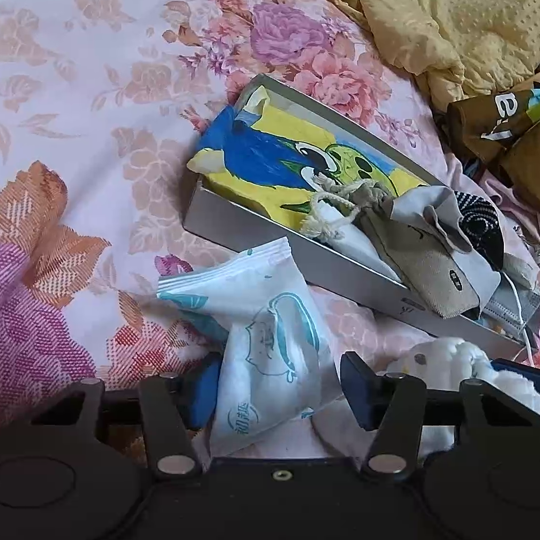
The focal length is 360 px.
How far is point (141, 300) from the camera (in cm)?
16.0
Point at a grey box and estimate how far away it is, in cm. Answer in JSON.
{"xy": [349, 283], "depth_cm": 23.9}
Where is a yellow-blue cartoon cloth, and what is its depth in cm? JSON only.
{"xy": [279, 154], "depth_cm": 33.4}
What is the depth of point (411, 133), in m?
0.508
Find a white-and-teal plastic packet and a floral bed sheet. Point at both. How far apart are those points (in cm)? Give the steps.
White-and-teal plastic packet: at (269, 342), depth ≈ 13.7 cm
Floral bed sheet: at (38, 111), depth ≈ 13.8 cm
Gap in the image plane ≈ 16.1 cm
Depth gap = 13.8 - 13.7 = 0.1 cm
Distance = sqrt(gap in the image plane^2 + depth gap^2) = sqrt(16.1^2 + 0.1^2) = 16.1 cm
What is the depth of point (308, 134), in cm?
39.0
